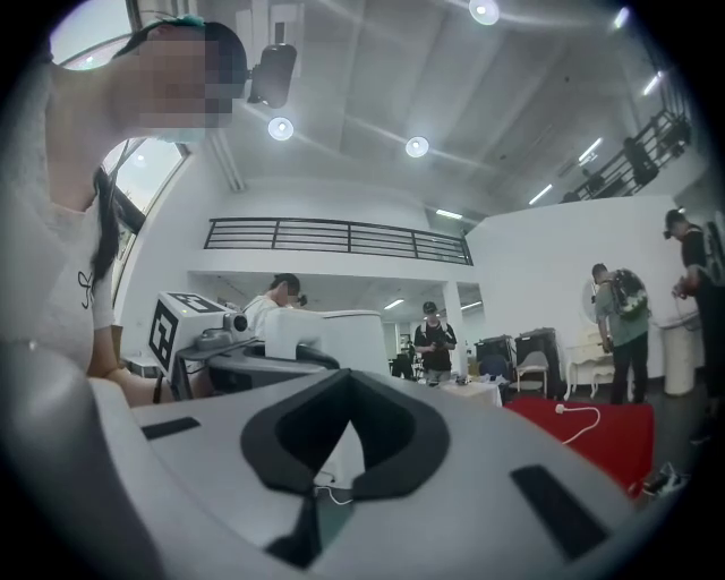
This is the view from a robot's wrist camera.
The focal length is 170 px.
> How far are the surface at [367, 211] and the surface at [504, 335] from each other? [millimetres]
It's about 3808mm.
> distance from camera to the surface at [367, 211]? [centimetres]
Close to 376.4cm.
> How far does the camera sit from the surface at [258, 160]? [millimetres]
The camera is 3014mm from the surface at [258, 160].
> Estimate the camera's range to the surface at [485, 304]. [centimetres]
The camera is 340.5cm from the surface at [485, 304].
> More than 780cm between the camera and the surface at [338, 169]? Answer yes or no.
No.
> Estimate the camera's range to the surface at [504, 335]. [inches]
97.6in or so.
